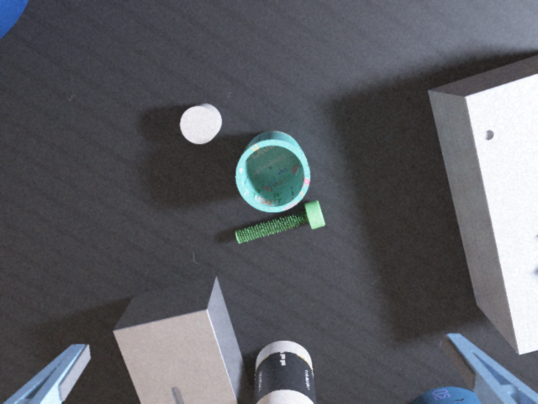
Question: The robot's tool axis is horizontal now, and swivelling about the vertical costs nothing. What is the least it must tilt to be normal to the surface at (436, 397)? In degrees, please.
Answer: 0

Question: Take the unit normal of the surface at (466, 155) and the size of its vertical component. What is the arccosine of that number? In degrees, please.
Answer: 90

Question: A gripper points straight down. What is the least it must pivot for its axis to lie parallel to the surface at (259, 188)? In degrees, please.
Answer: 2

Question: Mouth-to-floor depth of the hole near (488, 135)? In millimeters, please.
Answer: 3

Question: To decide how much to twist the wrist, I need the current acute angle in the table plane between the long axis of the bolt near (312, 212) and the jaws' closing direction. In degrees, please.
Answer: 16

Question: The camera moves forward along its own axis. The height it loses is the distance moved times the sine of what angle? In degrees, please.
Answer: 74

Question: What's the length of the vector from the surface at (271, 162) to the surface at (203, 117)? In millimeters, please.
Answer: 58

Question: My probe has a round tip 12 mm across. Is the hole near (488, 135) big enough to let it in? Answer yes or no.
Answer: No

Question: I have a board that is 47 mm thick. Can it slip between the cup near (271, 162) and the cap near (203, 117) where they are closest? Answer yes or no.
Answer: No

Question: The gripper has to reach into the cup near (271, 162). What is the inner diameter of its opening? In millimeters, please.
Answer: 39

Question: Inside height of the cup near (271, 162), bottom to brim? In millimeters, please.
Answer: 47

